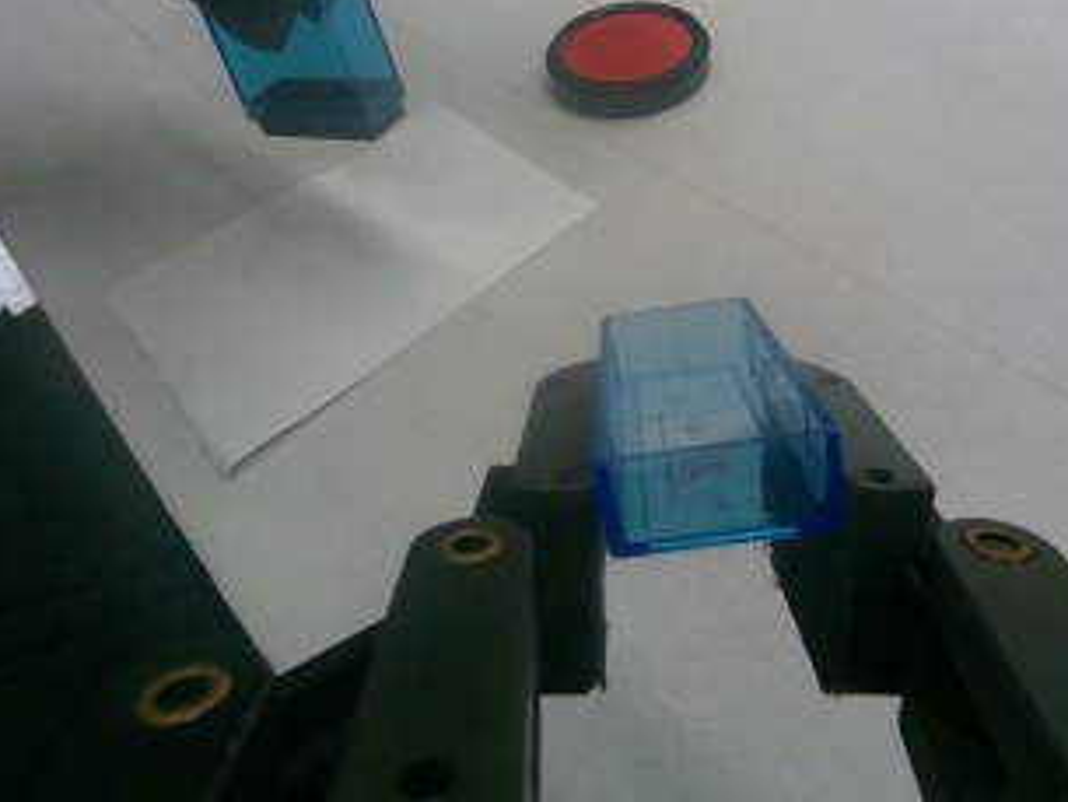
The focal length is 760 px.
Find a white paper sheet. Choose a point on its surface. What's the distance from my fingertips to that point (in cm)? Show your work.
Where the fingertips would meet: pixel (677, 439), depth: about 11.2 cm
White paper sheet: pixel (278, 309), depth: about 26.4 cm
Ahead = object depth - fingertip depth = 26.4 - 11.2 = 15.2 cm
Right of the fingertips: about -12.7 cm
Down from the fingertips: about -3.4 cm
Straight-line distance = sqrt(ahead^2 + right^2 + down^2) = sqrt(15.2^2 + (-12.7)^2 + (-3.4)^2) = 20.1 cm
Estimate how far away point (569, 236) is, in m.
0.27
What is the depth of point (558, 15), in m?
0.36
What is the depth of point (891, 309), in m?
0.24
